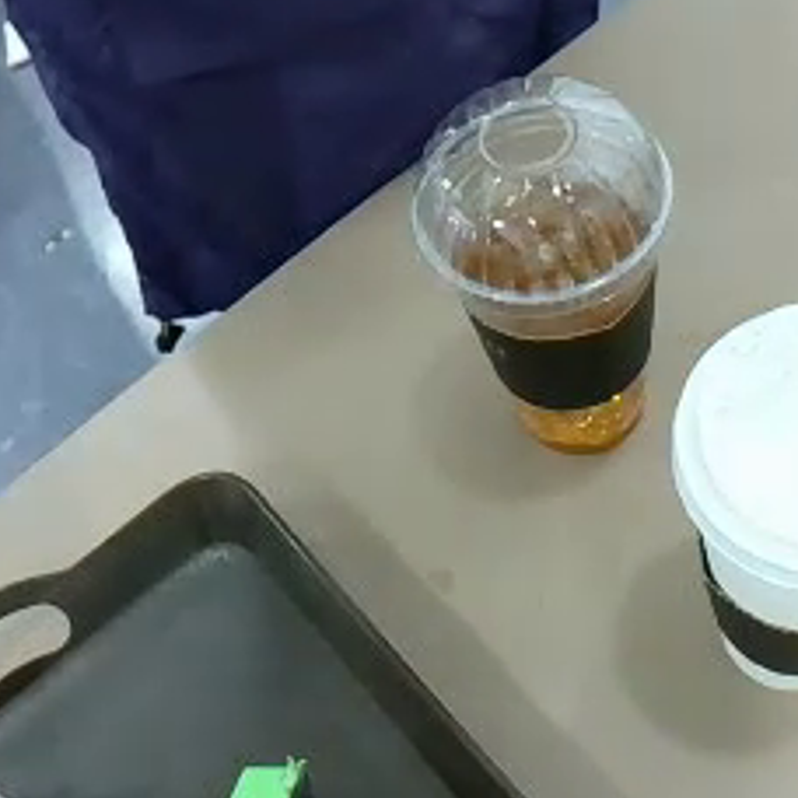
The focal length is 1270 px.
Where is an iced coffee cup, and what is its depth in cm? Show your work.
Position in the image: (544, 194)
Edge pixels: (418, 244), (651, 276)
Apparent span = sqrt((651 - 418)^2 + (276 - 244)^2) = 235 px
Real span: about 8.1 cm
Depth = focal length * real span / apparent span = 1270 * 8.1 / 235 = 43.8 cm
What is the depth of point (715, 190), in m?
0.602
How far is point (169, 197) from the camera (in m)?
0.659
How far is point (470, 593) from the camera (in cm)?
52.9
